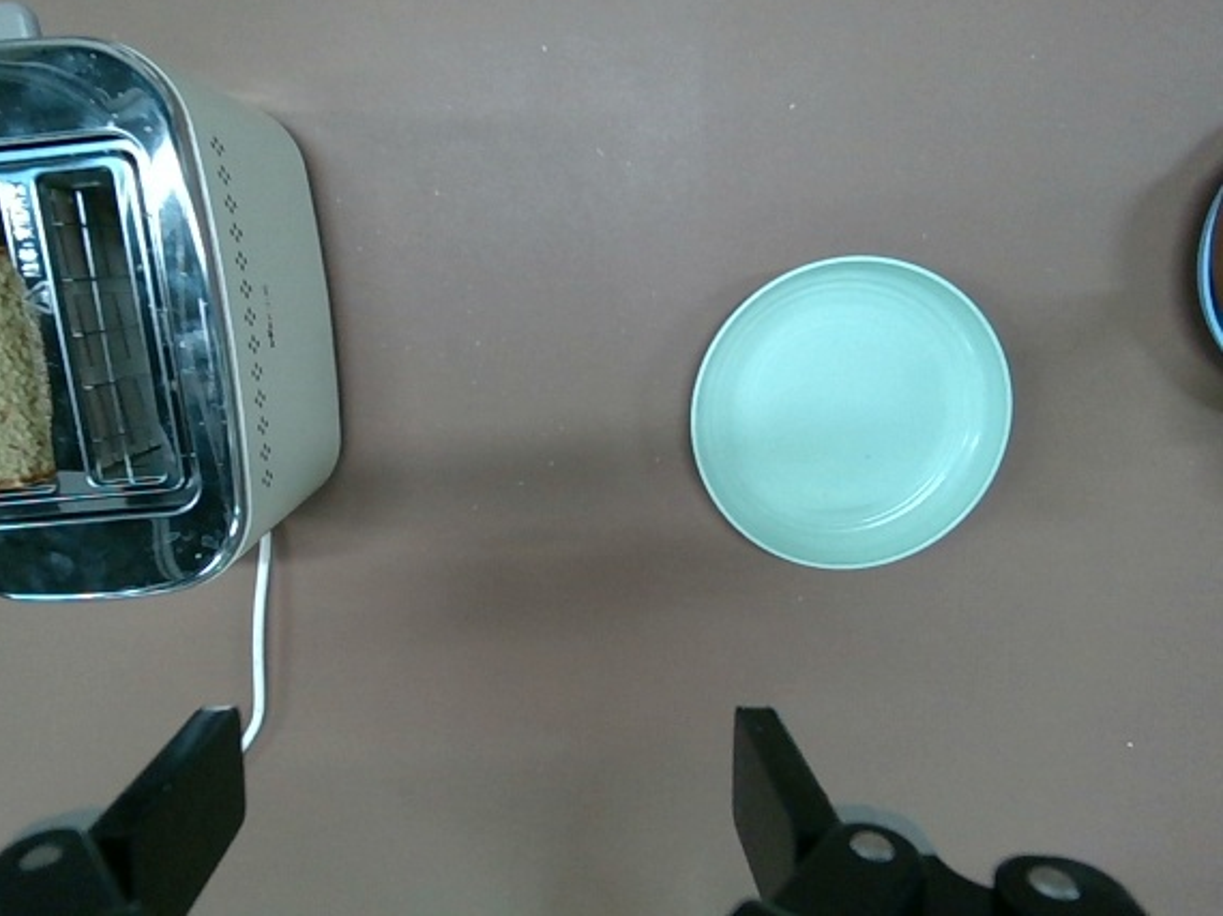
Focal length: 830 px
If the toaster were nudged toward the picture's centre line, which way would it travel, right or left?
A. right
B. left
A.

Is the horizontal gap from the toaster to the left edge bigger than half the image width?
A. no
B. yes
A.

